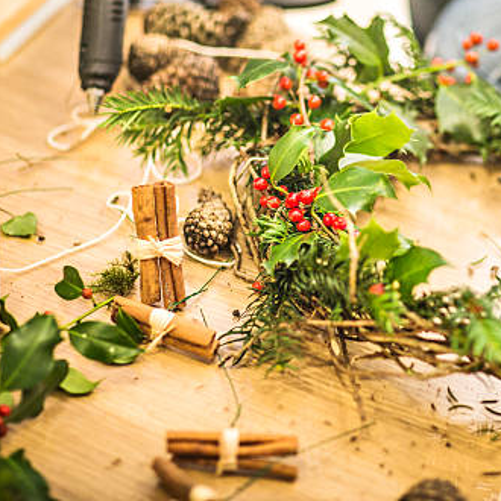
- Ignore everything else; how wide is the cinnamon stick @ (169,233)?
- Around 1.3 cm, I'd say.
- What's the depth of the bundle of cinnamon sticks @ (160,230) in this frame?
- I'd say 64.2 cm.
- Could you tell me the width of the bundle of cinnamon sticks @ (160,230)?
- My estimate is 2.5 cm.
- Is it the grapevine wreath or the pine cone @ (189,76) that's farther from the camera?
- The pine cone.
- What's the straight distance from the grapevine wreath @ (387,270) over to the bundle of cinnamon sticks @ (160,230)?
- Best guess: 15.4 cm.
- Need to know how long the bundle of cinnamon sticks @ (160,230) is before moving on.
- I make the bundle of cinnamon sticks @ (160,230) about 7.8 cm.
